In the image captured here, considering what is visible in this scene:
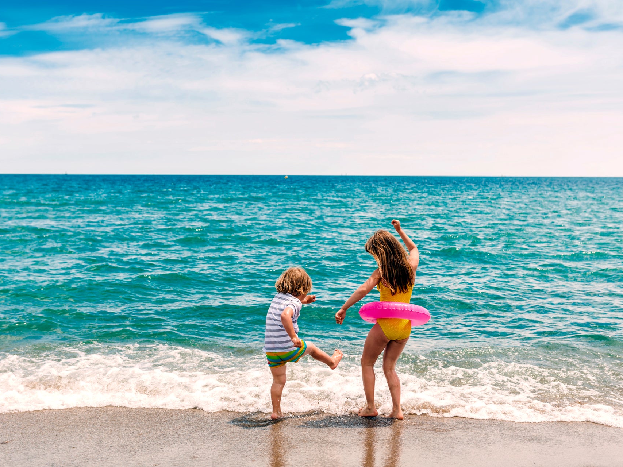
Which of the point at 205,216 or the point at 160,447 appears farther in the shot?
the point at 205,216

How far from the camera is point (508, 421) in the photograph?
5.09 meters

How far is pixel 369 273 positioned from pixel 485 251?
6.12 m

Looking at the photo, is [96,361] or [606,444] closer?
[606,444]

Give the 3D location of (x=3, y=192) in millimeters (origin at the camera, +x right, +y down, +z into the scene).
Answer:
(-37002, -4919, 55845)

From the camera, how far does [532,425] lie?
498 centimetres

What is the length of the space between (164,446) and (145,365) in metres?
2.63

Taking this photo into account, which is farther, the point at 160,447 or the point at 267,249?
the point at 267,249

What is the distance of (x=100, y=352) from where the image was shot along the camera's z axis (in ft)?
24.2

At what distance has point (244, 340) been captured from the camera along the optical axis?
319 inches

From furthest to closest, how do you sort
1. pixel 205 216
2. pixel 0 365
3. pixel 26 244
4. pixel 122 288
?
pixel 205 216, pixel 26 244, pixel 122 288, pixel 0 365

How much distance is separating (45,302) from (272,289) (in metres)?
5.13

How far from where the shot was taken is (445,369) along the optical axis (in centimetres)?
677

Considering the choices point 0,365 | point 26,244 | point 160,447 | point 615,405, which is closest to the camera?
point 160,447

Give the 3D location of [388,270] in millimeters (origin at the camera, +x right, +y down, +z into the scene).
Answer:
(781, 375, 4758)

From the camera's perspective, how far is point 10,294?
35.6 ft

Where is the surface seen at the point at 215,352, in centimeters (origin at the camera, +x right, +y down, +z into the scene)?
(-155, 191, 752)

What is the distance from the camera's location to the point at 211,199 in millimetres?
48325

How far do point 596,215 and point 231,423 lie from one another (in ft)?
121

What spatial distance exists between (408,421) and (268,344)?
172 cm

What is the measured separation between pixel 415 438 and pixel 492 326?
16.4ft

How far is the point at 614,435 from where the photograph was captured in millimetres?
4739

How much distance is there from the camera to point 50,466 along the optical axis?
406 cm
